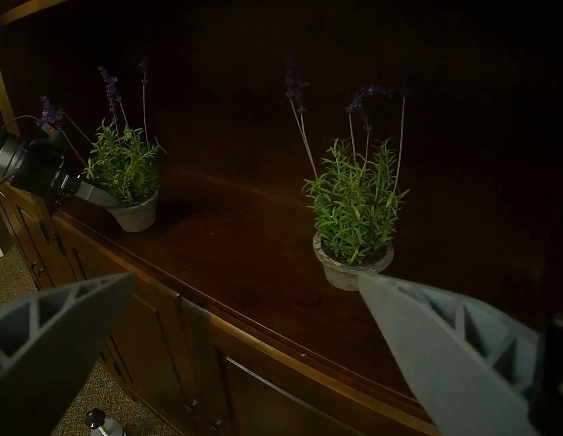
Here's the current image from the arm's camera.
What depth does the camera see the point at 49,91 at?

0.577 metres

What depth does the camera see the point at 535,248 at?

0.460 metres

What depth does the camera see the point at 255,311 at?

0.428 metres

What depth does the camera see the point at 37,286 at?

1.150 metres

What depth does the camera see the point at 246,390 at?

0.476 metres

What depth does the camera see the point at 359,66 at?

0.469 metres

